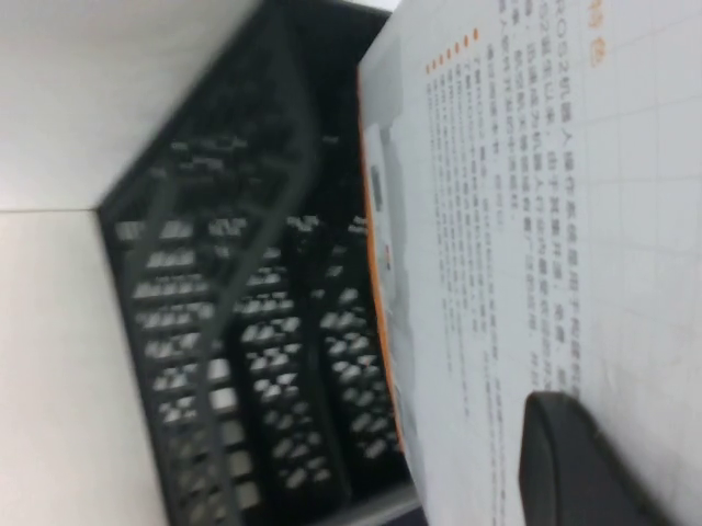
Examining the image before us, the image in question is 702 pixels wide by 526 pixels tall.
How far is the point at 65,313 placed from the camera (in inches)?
20.17

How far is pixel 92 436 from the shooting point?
489 millimetres

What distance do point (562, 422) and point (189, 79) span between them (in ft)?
1.119

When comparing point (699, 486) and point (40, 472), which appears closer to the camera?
point (699, 486)

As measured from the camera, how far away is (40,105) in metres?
0.373

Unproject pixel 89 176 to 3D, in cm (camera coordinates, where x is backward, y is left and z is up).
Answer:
(-48.4, 18.7, 6.9)

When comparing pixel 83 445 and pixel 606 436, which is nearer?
pixel 606 436

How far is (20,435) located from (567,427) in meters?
0.456

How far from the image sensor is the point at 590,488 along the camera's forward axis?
80 millimetres

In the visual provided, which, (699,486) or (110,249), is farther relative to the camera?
(110,249)

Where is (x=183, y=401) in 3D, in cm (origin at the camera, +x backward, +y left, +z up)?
(-46.5, 11.4, -9.1)

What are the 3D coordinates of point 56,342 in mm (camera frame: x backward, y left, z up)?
(-500, 217, -53)

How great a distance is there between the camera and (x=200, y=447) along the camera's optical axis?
0.454 metres

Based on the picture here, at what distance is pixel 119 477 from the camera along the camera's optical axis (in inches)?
19.24

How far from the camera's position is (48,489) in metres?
0.458

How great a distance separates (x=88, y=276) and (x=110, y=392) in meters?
0.096

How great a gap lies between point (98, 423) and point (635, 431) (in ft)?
1.542

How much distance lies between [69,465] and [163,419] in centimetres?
7.1

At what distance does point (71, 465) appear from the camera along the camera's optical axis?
47.3 cm

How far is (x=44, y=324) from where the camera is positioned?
500mm

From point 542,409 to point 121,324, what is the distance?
480mm
